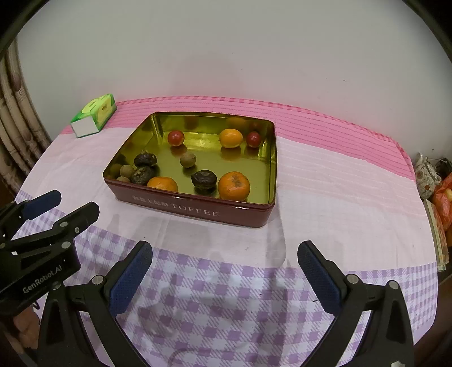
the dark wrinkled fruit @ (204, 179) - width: 0.033 meters
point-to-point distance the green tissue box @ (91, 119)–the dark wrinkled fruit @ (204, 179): 0.372 meters
